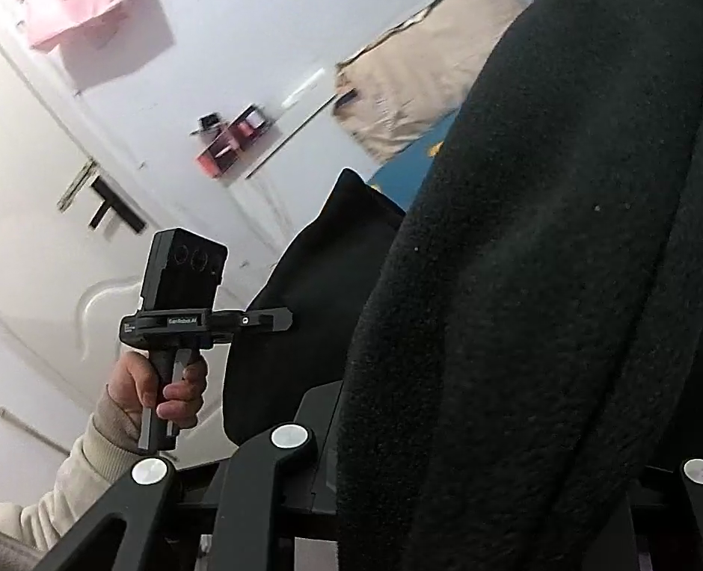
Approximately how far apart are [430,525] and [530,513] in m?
0.017

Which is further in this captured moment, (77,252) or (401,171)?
(77,252)

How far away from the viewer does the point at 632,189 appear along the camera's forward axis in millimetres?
63

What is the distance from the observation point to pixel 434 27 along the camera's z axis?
1050 mm

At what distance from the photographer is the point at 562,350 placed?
64 mm

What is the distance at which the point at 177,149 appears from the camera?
129.0 cm

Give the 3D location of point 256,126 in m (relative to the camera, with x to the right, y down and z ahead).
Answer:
(-0.277, -0.435, 1.220)

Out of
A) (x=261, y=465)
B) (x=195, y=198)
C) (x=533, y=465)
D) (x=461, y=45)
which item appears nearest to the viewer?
(x=533, y=465)

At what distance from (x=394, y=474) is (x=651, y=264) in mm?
55

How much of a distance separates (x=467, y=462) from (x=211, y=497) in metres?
0.048

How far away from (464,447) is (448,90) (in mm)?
1170

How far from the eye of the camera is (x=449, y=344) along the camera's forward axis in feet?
0.248

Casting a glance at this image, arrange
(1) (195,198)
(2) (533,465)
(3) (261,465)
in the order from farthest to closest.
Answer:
(1) (195,198) → (3) (261,465) → (2) (533,465)

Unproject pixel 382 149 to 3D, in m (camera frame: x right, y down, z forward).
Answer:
(0.080, -0.370, 1.213)

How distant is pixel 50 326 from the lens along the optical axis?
1466mm

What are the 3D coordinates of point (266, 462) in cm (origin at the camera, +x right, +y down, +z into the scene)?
(-1.7, 3.5, 8.5)

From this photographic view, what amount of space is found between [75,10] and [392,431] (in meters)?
1.396

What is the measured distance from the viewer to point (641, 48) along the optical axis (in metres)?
0.068

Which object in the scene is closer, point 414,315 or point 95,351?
point 414,315

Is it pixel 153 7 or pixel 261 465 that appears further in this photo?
pixel 153 7

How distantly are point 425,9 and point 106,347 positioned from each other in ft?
5.090

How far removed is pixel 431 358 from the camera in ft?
0.255

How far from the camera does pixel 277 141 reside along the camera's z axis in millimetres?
1255
